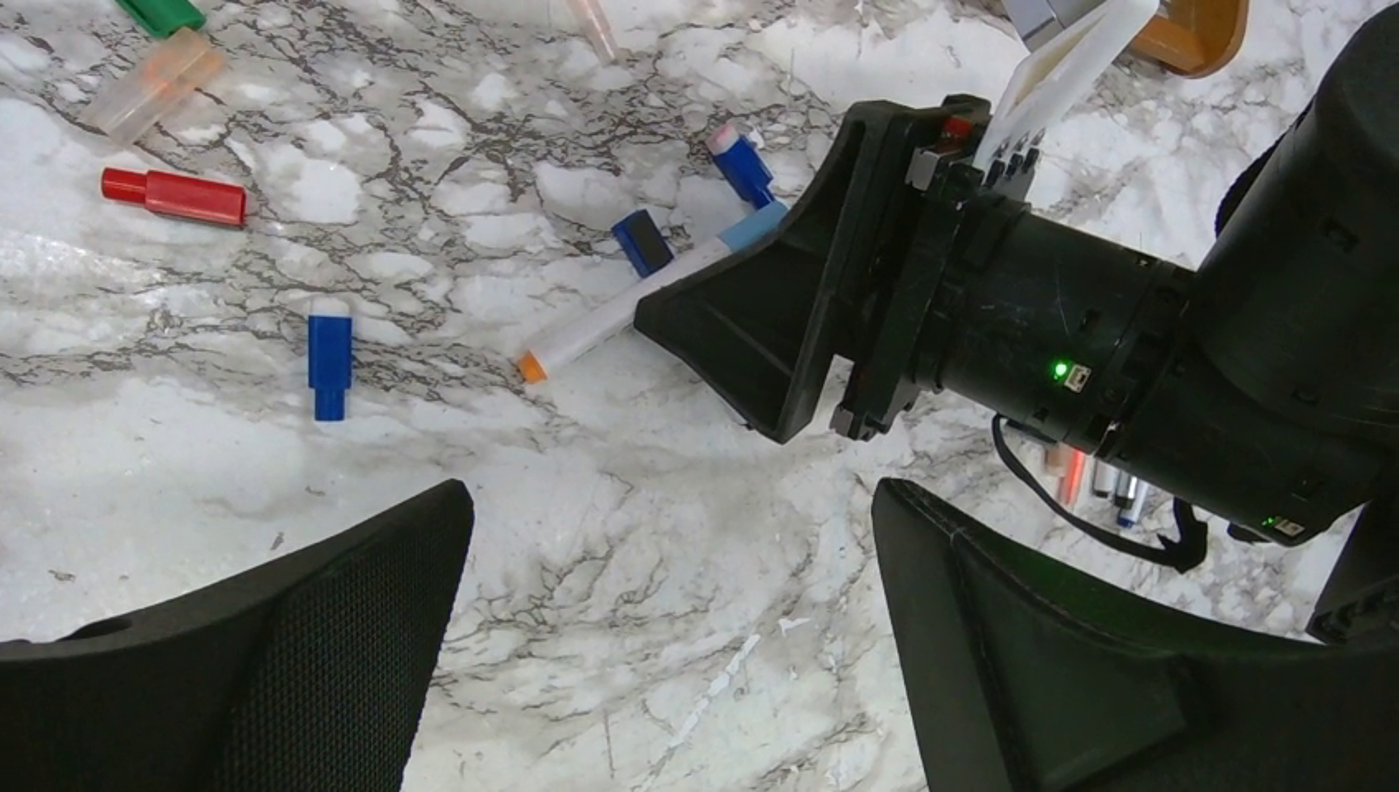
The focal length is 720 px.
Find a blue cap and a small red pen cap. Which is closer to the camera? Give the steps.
Blue cap: at (327, 329), depth ~ 22.8 cm
Small red pen cap: at (177, 197), depth ~ 20.6 cm
Comparison: 20.6 < 22.8
Answer: small red pen cap
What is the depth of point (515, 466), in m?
0.273
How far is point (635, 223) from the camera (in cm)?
28.0
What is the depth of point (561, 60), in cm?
26.7
